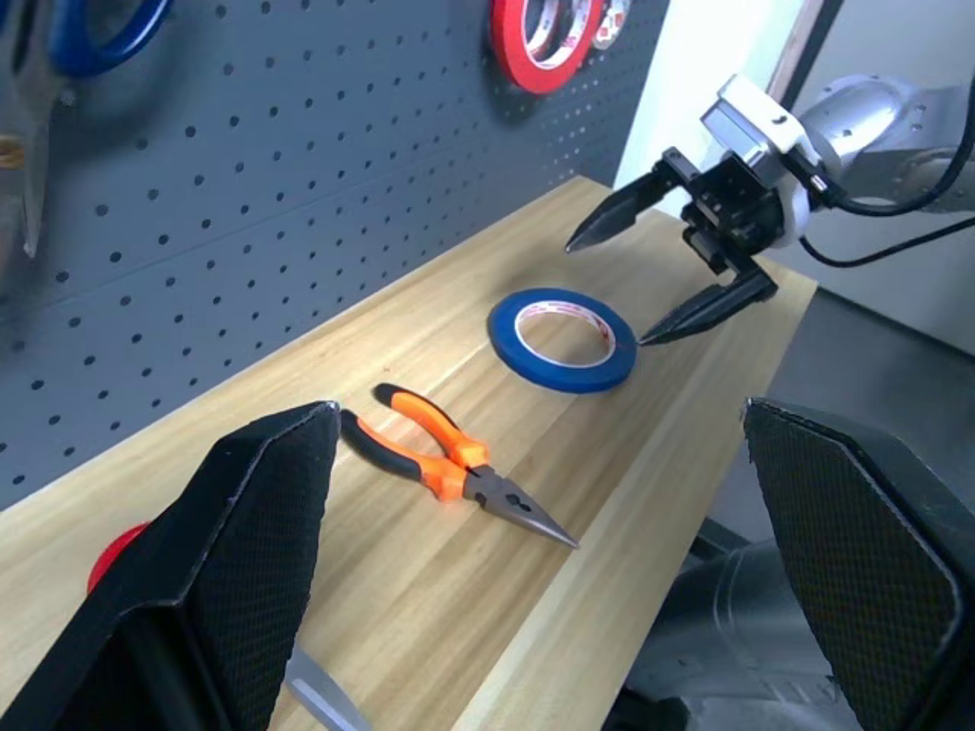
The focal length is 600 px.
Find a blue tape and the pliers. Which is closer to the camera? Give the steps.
Blue tape: pixel (573, 379), depth ≈ 42.8 cm
Pliers: pixel (465, 472), depth ≈ 35.0 cm
Comparison: 35.0 < 42.8
Closer to the camera: pliers
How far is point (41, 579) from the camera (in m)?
0.280
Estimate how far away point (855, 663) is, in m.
0.072
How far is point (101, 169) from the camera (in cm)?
25.2
